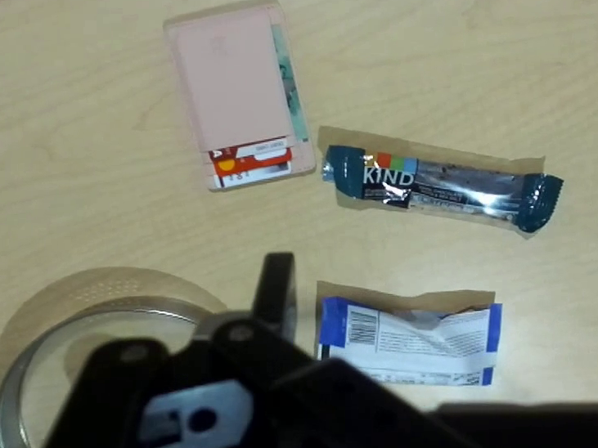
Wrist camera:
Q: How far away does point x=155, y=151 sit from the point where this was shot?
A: 17 inches
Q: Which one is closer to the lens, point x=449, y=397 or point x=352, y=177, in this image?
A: point x=352, y=177
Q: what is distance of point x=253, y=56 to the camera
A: 16 inches
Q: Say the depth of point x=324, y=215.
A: 17 inches
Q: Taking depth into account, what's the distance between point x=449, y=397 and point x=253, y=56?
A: 12 inches
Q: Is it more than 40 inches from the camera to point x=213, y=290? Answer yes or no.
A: no
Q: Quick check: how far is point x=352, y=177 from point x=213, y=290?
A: 5 inches
